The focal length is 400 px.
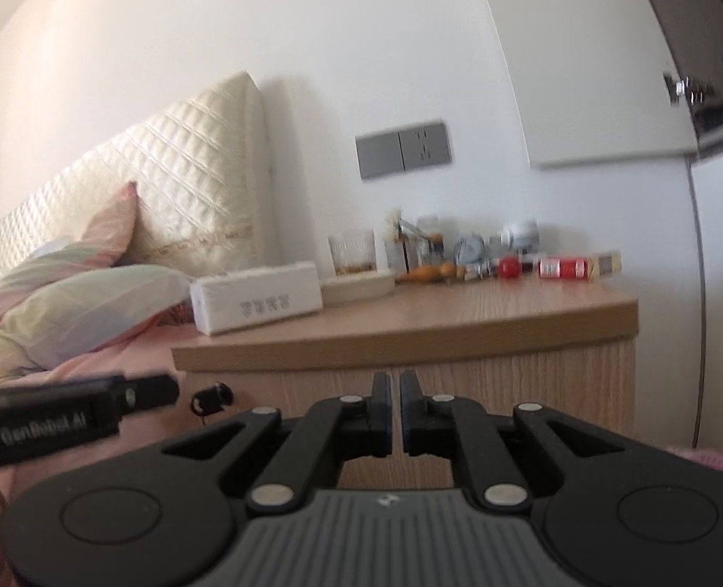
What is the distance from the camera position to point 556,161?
0.614 m

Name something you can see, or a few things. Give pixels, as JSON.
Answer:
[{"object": "glass", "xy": [352, 254]}]

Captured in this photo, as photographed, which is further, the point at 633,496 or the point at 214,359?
the point at 214,359

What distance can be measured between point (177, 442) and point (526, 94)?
0.740 metres

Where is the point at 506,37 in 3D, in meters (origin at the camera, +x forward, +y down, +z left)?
(0.598, -0.480, -0.262)

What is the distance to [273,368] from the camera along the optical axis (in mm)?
321

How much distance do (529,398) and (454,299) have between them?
14.3 cm

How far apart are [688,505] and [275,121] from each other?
34.64 inches

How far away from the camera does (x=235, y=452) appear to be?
71 millimetres

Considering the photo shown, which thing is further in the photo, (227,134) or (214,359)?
(227,134)

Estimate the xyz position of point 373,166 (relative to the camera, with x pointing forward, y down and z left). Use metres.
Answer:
(0.736, -0.243, -0.021)

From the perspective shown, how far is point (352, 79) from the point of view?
0.724 metres

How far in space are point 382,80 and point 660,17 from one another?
60.9 cm

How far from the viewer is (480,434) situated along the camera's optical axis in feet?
0.250

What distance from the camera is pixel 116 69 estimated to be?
922mm

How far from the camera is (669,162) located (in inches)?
21.70

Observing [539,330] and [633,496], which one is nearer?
[633,496]

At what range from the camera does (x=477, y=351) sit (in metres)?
0.263
